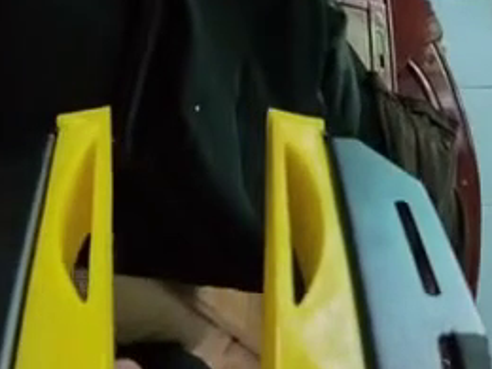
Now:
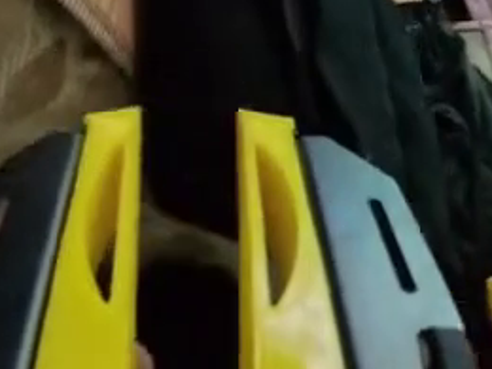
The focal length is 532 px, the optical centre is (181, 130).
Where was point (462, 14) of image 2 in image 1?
out of view
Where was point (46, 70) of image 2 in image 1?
out of view
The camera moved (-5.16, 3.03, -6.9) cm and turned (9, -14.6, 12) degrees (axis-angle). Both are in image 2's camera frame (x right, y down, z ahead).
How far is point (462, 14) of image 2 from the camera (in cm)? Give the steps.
Match in image 1: out of view, so can't triangulate
Estimated depth ~ 250.6 cm
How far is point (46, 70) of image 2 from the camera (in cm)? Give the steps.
Match in image 1: out of view, so can't triangulate
Estimated depth ~ 22.8 cm
